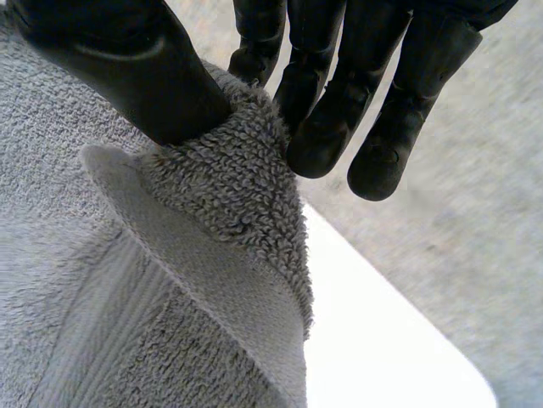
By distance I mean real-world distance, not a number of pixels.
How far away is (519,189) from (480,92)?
0.531 feet

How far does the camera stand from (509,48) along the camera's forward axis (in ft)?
1.598

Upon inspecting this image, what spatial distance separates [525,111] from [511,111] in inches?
0.69

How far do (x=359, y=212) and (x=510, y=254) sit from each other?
0.251m

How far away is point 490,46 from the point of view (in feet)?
1.631

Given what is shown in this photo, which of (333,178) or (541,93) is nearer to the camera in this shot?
(541,93)

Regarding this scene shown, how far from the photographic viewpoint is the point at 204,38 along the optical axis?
0.744 m

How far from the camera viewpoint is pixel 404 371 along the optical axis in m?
0.466

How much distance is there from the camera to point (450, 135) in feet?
1.792

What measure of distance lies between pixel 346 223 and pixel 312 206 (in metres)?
0.077

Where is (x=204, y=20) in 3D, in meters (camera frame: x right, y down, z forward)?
(-0.143, -0.399, 0.735)

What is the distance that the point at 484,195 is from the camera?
0.538 metres

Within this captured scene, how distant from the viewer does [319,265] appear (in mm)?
552

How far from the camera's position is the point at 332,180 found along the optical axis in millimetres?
659

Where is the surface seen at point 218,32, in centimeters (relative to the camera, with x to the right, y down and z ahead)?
(-10.9, -36.6, 72.3)

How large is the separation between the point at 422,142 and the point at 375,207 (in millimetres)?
142

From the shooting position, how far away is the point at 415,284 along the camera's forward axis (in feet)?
2.021

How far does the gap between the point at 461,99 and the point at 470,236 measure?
226mm

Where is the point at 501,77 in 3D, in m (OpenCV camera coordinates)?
(0.350, -0.186, 0.499)
